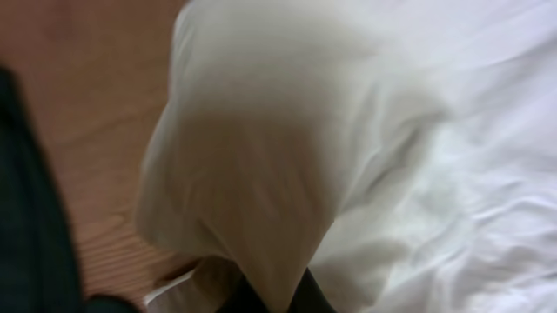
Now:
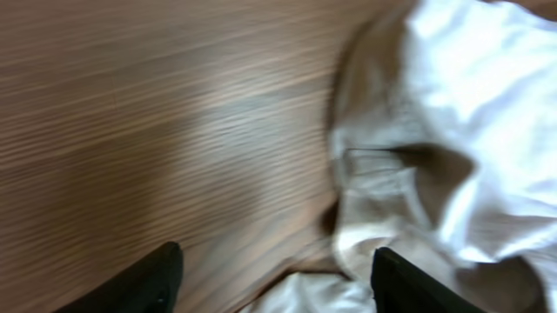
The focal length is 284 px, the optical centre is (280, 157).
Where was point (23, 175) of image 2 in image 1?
[121, 122]
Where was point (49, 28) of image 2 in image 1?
[132, 22]
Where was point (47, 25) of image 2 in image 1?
[131, 21]
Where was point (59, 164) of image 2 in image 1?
[140, 116]
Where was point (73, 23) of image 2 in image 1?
[145, 17]
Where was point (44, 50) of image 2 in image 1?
[130, 38]
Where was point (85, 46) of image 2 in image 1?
[153, 32]
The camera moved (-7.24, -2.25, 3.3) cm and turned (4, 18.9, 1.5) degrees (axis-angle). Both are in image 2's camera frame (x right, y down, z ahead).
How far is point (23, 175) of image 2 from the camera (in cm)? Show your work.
Match in image 1: (121, 122)
Lens distortion: small
Corrected for the turn = (121, 122) rotated by (-4, -18.9, -1.5) degrees = (-36, 141)
Parallax in x = -36 - 23 = -59 px
Pixels from centre = -36 - 280 = -316 px
Depth = (focal length * move right - pixels from centre * move ahead) / parallax = (284 * (-7.24) - (-316) * 3.3) / (-59) = (-2056.16 - (-1042.8)) / (-59) = -1013.36 / (-59) = 17.2 cm
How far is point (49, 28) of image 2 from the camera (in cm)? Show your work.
Match in image 1: (132, 22)
Lens distortion: small
Corrected for the turn = (132, 22) rotated by (-4, -18.9, -1.5) degrees = (-14, 18)
Parallax in x = -14 - 49 = -63 px
Pixels from centre = -14 - 280 = -294 px
Depth = (focal length * move right - pixels from centre * move ahead) / parallax = (284 * (-7.24) - (-294) * 3.3) / (-63) = (-2056.16 - (-970.2)) / (-63) = -1085.96 / (-63) = 17.2 cm
